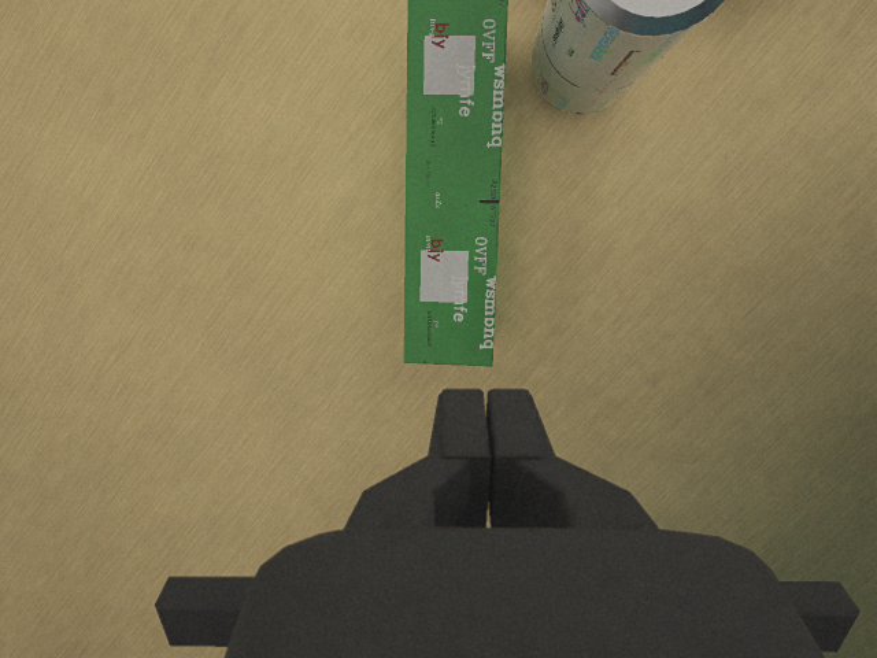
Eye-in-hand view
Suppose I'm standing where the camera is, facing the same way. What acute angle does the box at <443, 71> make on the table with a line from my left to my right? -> Around 89 deg.
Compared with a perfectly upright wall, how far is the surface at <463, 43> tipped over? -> Around 90 deg.
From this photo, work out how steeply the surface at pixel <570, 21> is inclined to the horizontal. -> Around 90 deg.
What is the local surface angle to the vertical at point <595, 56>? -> Around 0 deg.
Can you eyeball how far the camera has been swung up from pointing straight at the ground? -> Around 12 deg.
